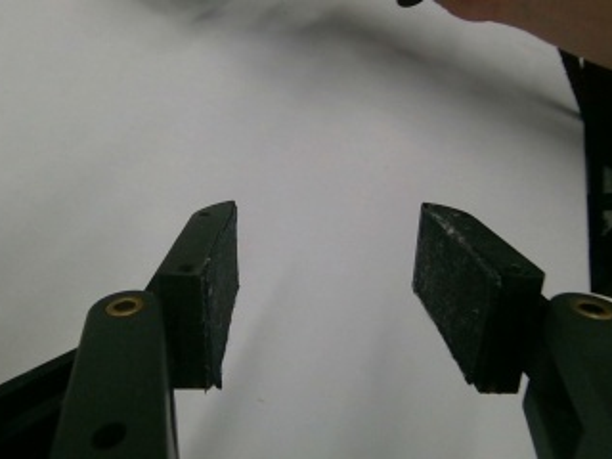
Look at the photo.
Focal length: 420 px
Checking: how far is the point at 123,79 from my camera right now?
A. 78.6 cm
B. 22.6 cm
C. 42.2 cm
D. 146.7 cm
B. 22.6 cm
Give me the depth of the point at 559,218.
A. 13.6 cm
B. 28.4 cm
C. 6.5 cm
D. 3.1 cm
B. 28.4 cm
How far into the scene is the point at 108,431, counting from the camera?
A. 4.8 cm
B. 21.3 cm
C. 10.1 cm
A. 4.8 cm
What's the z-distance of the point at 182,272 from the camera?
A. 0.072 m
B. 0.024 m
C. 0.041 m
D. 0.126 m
A. 0.072 m
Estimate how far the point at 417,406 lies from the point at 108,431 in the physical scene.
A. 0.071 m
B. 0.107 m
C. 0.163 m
C. 0.163 m
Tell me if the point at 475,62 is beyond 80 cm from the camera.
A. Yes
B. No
B. No
